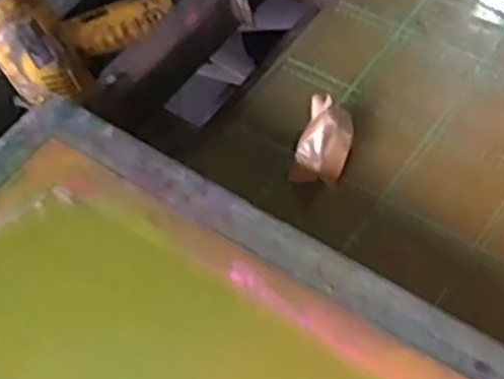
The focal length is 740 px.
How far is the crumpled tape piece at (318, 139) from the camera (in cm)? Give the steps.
Edge pixels: (329, 94), (300, 182)
True size ≈ 9.2 cm
Size in the image = sqrt((329 - 300)^2 + (182 - 94)^2) = 93 px
Distance from the camera = focal length * true size / size in the image = 740 * 9.2 / 93 = 73.2 cm
